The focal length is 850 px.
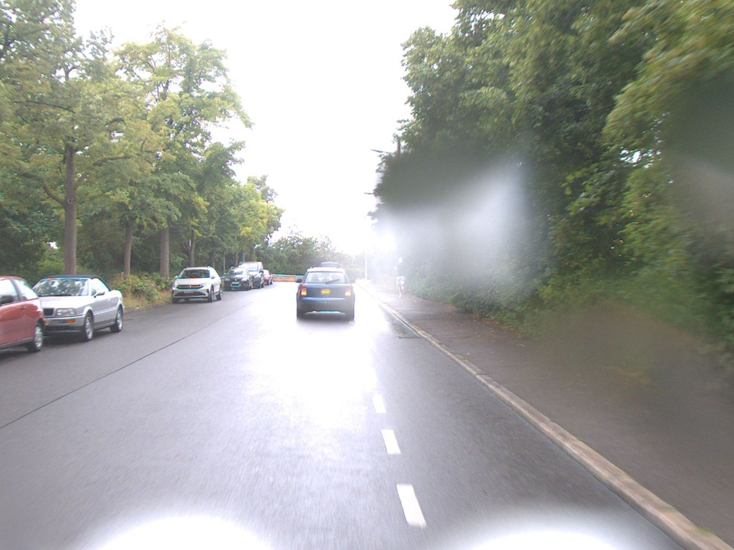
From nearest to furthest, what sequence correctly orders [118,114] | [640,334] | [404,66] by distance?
1. [640,334]
2. [404,66]
3. [118,114]

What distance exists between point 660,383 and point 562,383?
116cm

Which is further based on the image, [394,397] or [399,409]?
[394,397]

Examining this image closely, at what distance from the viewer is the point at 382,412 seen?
9.27 meters

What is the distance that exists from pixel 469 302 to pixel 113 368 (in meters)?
14.6

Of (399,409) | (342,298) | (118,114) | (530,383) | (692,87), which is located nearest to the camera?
(692,87)

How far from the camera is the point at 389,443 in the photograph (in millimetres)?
7468

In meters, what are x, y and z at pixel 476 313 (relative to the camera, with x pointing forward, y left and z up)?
(25.12, -3.18, -1.08)

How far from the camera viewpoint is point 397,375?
12360mm

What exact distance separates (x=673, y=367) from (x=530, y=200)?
829cm

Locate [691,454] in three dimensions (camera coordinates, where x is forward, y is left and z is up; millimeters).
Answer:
(6791, -2552, -1340)

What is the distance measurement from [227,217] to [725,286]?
51.4 meters

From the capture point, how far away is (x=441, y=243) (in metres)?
25.8

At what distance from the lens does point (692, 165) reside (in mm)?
8333

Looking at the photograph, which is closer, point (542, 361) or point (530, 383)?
point (530, 383)

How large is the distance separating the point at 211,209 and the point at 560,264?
110 ft

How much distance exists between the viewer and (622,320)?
42.7ft

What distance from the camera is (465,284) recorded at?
24205 mm

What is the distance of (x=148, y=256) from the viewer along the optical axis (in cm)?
5414

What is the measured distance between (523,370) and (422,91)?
24.6 ft

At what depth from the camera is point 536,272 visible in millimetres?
16550

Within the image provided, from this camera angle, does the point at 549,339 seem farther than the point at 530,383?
Yes

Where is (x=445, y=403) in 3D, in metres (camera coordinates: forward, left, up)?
(9.79, -0.90, -1.40)
